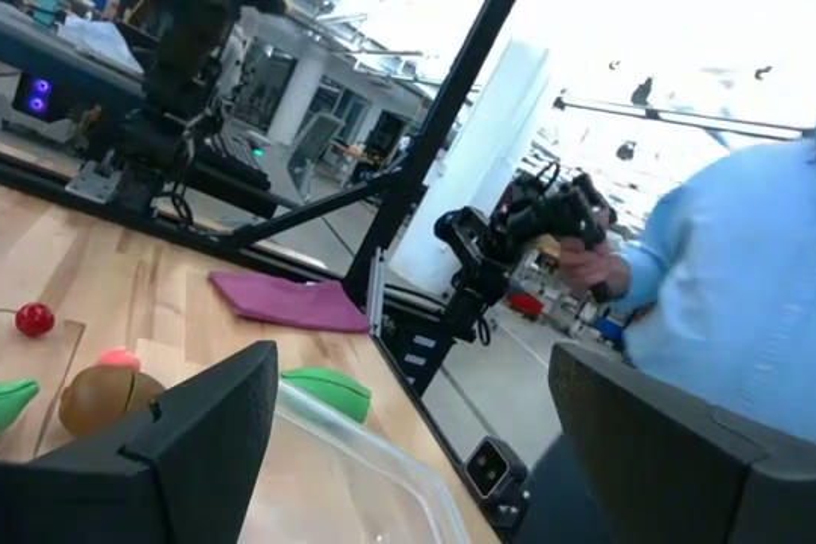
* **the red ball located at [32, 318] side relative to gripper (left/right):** left
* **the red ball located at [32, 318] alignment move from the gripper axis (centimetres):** 27.7 left and 10.4 down
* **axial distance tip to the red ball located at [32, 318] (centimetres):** 24.9
